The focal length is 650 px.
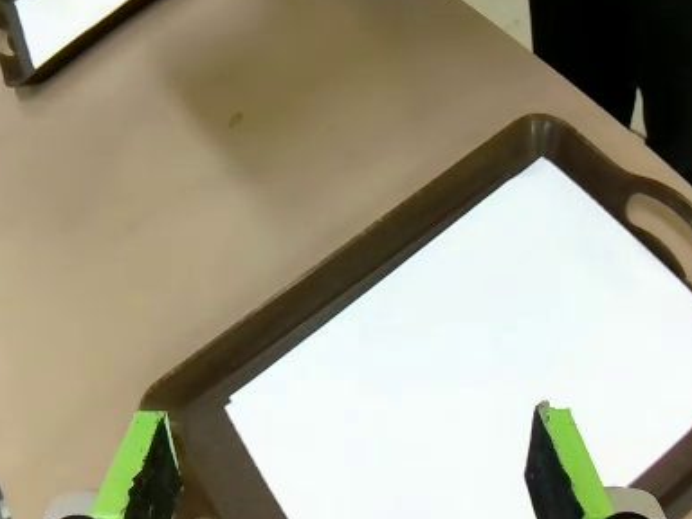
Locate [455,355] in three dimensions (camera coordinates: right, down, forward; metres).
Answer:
(0.073, 0.065, 0.431)

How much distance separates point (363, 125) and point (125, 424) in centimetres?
31.5

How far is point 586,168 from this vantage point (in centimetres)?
44.9

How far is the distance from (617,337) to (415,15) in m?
0.354

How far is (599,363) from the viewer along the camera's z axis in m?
0.399

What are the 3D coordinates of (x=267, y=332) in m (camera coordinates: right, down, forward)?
(-0.057, 0.053, 0.466)

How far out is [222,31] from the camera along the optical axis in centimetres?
65.1

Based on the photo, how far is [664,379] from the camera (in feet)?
1.249

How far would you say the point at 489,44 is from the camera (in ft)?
1.783

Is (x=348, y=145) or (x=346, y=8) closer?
(x=348, y=145)

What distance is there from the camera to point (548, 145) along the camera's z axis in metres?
0.466

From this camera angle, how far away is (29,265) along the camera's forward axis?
23.17 inches

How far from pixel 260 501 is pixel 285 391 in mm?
80

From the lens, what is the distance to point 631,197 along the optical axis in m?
0.431

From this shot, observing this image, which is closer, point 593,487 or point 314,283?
point 593,487

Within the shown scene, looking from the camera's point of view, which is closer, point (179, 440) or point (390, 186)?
point (179, 440)

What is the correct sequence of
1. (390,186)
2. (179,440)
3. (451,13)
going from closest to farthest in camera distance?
(179,440) < (390,186) < (451,13)

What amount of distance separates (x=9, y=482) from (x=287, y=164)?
37.2cm

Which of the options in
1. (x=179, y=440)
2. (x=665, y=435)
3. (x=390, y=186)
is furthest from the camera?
(x=390, y=186)

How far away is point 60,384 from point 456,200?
365 millimetres

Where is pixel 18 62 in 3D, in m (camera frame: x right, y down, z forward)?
(-0.424, -0.250, 0.741)

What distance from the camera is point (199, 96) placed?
0.617m

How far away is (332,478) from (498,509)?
0.363 ft
